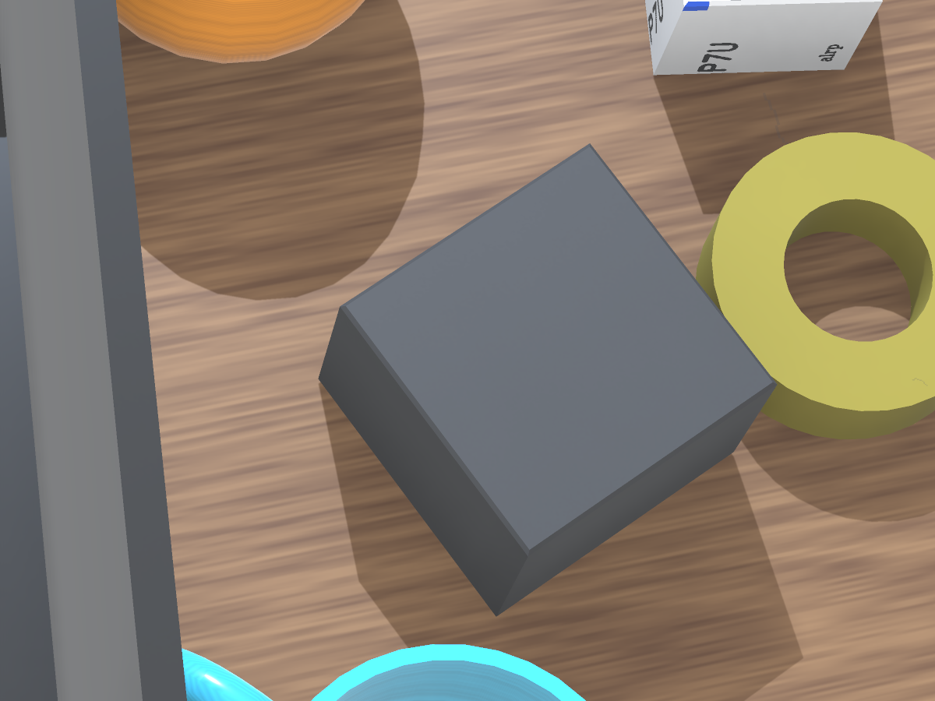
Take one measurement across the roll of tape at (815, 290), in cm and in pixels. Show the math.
True span: about 6.4 cm
Endpoints: (815, 135), (815, 435)
Span in the image = 435 - 135 = 300 px
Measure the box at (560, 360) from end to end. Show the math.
True span: about 7.6 cm
Endpoints: (396, 483), (686, 267)
Span in the image = sqrt((686 - 396)^2 + (483 - 267)^2) = 362 px
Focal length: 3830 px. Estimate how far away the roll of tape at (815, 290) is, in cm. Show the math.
Depth = focal length * true span / span in the image = 3830 * 6.4 / 300 = 81.7 cm
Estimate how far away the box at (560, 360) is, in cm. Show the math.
Depth = focal length * true span / span in the image = 3830 * 7.6 / 362 = 80.4 cm
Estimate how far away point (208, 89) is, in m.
0.818
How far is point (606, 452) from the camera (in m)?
0.754
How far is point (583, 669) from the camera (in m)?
0.787
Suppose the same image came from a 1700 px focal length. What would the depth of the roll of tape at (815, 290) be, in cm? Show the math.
Depth = focal length * true span / span in the image = 1700 * 6.4 / 300 = 36.3 cm
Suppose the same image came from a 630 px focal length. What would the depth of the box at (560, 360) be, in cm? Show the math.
Depth = focal length * true span / span in the image = 630 * 7.6 / 362 = 13.2 cm
